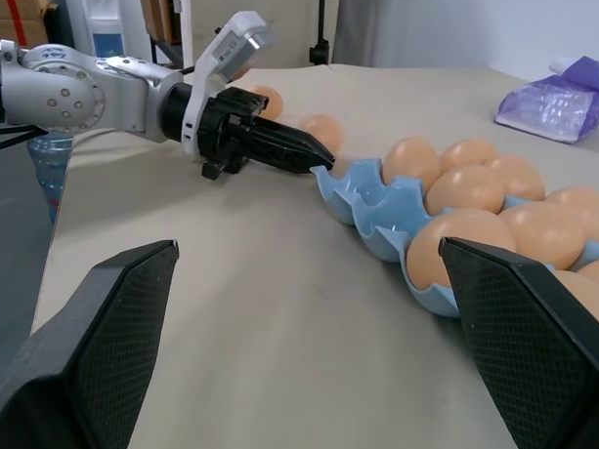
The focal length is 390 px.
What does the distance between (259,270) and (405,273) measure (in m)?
0.080

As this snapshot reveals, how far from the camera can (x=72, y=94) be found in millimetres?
273

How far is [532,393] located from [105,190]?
0.979 ft

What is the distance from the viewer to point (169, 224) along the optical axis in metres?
0.258

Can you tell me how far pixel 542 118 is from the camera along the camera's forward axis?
0.485 m

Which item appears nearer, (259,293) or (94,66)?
(259,293)

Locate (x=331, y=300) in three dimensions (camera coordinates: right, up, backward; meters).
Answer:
(0.017, -0.040, -0.205)

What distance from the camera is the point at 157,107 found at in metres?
0.305

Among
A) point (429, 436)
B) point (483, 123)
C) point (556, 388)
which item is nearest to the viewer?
point (556, 388)

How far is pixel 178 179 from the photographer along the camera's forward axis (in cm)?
31.5

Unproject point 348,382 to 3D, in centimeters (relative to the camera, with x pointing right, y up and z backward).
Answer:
(2.0, -6.6, -16.4)

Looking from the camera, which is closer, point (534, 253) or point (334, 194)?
point (534, 253)

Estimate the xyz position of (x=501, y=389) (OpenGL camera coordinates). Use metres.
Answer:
(0.040, -0.033, -0.077)

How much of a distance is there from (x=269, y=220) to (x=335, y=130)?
5.27 inches

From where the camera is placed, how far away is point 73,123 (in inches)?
11.24

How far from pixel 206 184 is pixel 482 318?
0.258m

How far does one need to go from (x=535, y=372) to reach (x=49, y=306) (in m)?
0.203

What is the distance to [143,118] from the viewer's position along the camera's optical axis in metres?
0.310

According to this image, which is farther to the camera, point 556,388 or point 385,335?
point 385,335

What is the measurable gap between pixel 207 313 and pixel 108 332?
5.12 inches

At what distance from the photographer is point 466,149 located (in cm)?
29.2

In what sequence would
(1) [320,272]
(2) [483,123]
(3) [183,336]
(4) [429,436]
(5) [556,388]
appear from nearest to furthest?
(5) [556,388] < (4) [429,436] < (3) [183,336] < (1) [320,272] < (2) [483,123]

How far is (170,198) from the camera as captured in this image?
0.287 m
